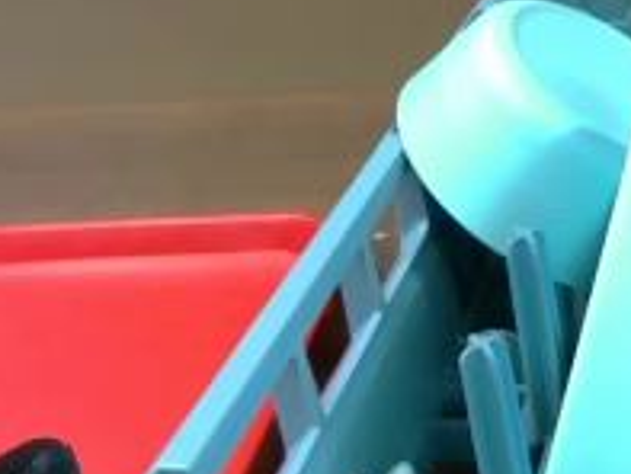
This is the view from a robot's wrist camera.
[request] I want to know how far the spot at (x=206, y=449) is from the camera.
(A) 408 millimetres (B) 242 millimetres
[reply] B
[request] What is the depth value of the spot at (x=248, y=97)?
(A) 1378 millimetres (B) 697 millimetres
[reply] B
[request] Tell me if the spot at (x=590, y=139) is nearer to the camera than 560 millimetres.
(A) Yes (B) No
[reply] A
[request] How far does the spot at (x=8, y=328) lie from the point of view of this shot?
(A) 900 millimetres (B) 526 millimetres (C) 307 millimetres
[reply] B
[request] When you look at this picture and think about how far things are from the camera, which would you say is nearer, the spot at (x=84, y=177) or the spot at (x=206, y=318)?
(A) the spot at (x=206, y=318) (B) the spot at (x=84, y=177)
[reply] A
